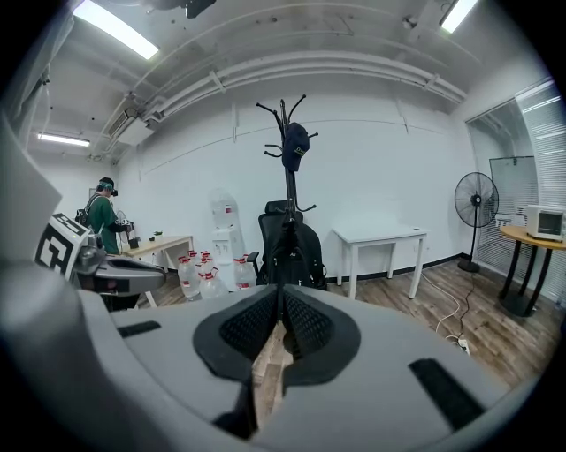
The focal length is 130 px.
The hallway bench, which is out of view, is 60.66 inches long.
> distance camera pixel [259, 108]
Pixel [259, 108] has a depth from the camera of 5.1ft.
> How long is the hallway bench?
The hallway bench is 60.66 inches long.
> If I drew a straight line from the backpack at pixel [296, 252] to pixel [259, 108], how long would it be?
From the backpack at pixel [296, 252] to pixel [259, 108] it is 6.6ft.
> Tell me the distance between the camera and pixel [202, 282].
Pixel [202, 282] has a depth from the camera of 3.6ft.
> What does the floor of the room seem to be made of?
Wood or wood-look planks
> I need the depth offset of pixel [213, 140] relative to the backpack at pixel [296, 252], please.
Subtracting the depth of the backpack at pixel [296, 252] from that of pixel [213, 140] gives 3.3ft.
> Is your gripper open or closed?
My gripper looks closed, or nearly so, with its fingertips meeting.
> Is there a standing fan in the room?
Yes, there is a black standing fan on the right side of the room.
